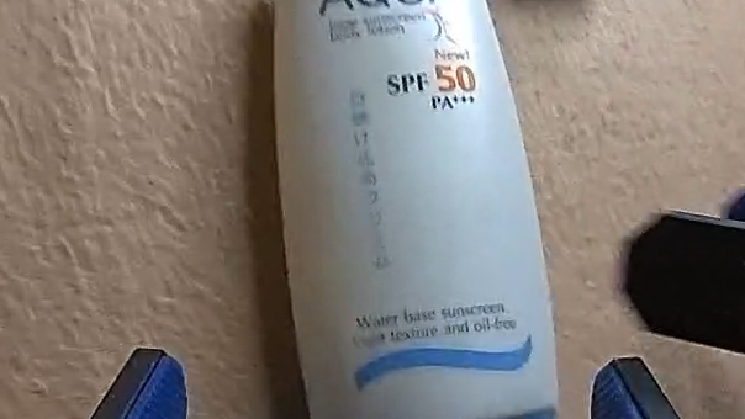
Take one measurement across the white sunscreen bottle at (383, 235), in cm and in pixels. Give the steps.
True size: about 4.4 cm
Edges: (283, 249), (536, 214)
Size in the image = sqrt((536 - 283)^2 + (249 - 214)^2) = 255 px
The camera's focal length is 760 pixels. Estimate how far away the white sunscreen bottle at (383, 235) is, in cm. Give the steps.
Depth = focal length * true size / size in the image = 760 * 4.4 / 255 = 13.1 cm
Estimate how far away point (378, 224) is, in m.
0.123
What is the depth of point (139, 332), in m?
0.133
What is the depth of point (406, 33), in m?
0.131
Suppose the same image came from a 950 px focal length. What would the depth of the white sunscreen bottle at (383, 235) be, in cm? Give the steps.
Depth = focal length * true size / size in the image = 950 * 4.4 / 255 = 16.4 cm
